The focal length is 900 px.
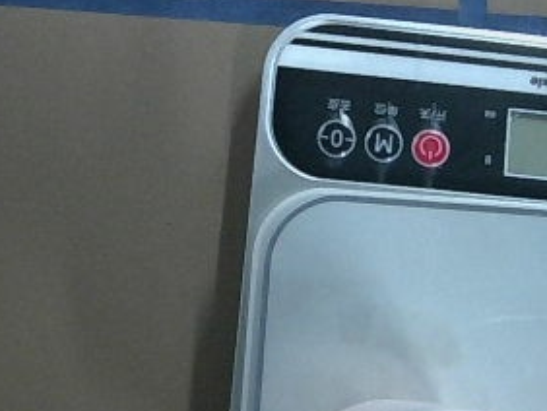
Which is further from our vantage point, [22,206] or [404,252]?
[22,206]

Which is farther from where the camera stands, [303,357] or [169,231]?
[169,231]

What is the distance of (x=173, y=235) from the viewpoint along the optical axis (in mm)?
290

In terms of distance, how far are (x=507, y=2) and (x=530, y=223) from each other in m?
0.083

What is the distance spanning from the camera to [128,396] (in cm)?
28.7

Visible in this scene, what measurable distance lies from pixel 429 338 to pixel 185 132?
0.101 metres

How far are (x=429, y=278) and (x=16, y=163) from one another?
0.134 meters

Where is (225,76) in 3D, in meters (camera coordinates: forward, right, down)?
(0.293, -0.015, -0.042)

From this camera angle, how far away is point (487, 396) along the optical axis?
10.25 inches

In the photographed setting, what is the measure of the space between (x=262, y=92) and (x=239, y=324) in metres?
0.070

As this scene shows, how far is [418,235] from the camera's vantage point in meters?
0.260

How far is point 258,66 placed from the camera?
0.294 m

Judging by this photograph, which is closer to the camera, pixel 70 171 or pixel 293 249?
pixel 293 249

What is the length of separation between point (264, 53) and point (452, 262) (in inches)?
3.64

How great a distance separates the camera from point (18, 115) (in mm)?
290

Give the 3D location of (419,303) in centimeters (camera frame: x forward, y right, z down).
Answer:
(26.0, 4.2, 2.8)

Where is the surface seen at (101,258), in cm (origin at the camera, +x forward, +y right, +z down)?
(28.9, -5.4, 1.7)

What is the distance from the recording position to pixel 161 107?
0.292 meters

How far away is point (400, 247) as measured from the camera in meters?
0.260

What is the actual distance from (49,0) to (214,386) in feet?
0.440

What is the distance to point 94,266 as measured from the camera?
28.8 centimetres
